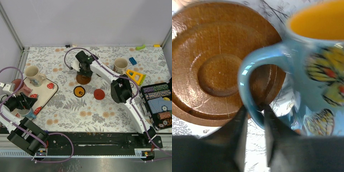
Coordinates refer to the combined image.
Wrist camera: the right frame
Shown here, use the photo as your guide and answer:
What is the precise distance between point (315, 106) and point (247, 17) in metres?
0.082

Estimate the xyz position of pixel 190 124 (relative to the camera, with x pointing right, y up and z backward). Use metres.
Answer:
(-0.068, -0.039, -0.156)

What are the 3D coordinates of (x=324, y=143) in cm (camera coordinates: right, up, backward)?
(1.4, -1.2, -3.2)

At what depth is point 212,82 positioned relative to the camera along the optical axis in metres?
0.130

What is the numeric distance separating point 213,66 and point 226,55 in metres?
0.014

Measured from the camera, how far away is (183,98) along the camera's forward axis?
0.132 metres

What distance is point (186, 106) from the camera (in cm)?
13.5

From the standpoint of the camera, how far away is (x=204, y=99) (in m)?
0.137

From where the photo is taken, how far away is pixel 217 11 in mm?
102

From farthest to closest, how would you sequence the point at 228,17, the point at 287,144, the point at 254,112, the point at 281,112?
the point at 281,112 → the point at 254,112 → the point at 228,17 → the point at 287,144

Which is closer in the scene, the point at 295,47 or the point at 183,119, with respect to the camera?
the point at 295,47

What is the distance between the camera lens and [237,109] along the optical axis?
150mm

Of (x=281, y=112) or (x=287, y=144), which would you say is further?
(x=281, y=112)

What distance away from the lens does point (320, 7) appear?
0.399 feet

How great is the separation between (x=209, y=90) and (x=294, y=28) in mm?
87

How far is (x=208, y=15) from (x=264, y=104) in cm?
8.4

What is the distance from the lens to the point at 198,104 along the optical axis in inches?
5.42
